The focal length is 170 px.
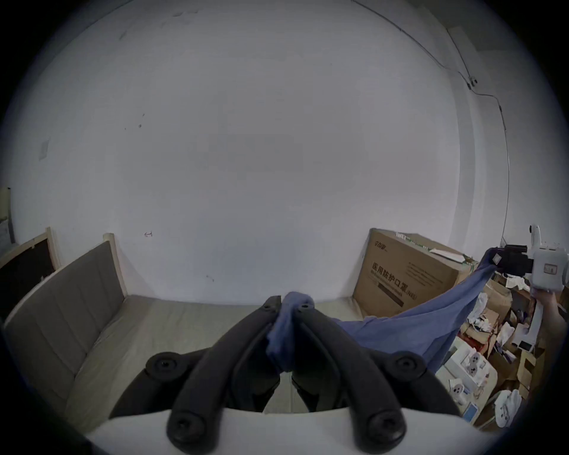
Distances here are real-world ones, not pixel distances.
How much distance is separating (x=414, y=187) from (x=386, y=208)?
1.096 feet

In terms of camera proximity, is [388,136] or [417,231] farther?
[417,231]

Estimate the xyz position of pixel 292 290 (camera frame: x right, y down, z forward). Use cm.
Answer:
(4.7, 36.2, 93.8)

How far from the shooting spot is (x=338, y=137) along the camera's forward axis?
771 mm

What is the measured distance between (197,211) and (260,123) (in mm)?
497

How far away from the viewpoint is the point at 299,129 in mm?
721

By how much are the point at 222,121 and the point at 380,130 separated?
888 mm

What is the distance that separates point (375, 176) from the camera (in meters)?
0.874

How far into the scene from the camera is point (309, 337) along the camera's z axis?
2.76 inches

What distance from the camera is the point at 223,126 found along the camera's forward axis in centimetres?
64.0

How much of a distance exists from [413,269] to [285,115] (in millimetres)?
951

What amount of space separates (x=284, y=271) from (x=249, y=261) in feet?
0.651

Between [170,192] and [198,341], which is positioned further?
[170,192]

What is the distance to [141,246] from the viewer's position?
0.674 meters

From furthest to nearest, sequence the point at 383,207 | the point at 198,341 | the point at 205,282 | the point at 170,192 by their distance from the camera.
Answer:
the point at 383,207 → the point at 205,282 → the point at 170,192 → the point at 198,341

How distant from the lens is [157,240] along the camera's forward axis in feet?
2.272

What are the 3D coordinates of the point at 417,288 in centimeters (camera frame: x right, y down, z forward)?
(61.5, 28.2, 59.3)

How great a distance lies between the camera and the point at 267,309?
90mm

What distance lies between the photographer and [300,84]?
2.132ft

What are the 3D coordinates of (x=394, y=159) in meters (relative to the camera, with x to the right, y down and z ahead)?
(0.697, -0.442, 0.873)

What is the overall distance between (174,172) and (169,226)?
260 millimetres

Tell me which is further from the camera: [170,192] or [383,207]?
[383,207]

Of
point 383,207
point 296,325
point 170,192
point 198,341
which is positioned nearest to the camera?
point 296,325
